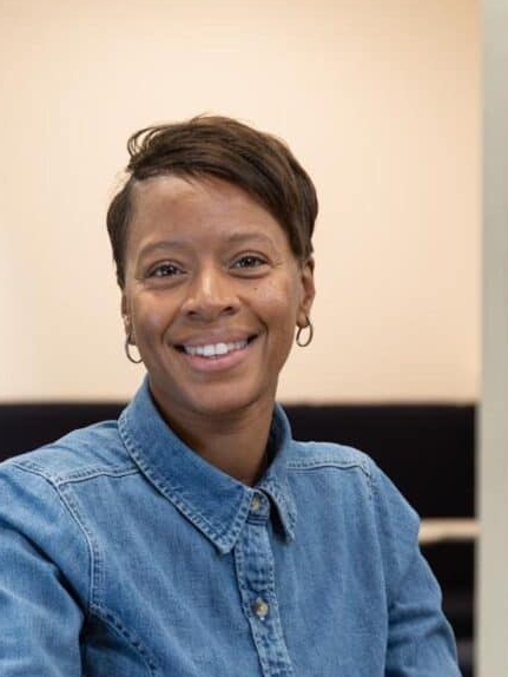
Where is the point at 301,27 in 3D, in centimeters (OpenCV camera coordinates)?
(16, -106, 717)

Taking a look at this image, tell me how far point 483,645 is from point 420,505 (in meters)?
1.97

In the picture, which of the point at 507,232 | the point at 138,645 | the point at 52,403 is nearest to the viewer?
the point at 138,645

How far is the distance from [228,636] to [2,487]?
0.76ft

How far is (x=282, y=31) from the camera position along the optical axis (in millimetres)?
7116

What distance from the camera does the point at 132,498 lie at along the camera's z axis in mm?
1806

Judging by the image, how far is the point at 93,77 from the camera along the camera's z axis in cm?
677

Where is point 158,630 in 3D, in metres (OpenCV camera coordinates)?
(-0.08, 0.25, 1.74)

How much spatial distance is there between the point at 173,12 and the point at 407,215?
1.17 meters

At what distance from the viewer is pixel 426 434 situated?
23.4 feet

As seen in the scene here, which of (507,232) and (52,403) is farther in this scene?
(52,403)

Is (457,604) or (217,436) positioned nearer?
(217,436)

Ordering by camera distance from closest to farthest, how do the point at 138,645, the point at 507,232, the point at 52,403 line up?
1. the point at 138,645
2. the point at 507,232
3. the point at 52,403

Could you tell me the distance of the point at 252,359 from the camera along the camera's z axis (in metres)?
1.87

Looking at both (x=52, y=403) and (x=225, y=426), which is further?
(x=52, y=403)

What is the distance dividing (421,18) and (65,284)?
168 cm

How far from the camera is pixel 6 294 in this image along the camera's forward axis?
657 cm

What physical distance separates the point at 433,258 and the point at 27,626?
19.3ft

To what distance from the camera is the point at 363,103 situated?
24.0ft

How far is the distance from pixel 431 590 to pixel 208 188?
1.47ft

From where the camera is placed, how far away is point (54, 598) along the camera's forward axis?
1.71 metres

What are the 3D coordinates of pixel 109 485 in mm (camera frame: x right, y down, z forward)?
(-126, 127, 1801)

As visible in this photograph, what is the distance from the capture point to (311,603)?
1.85 metres
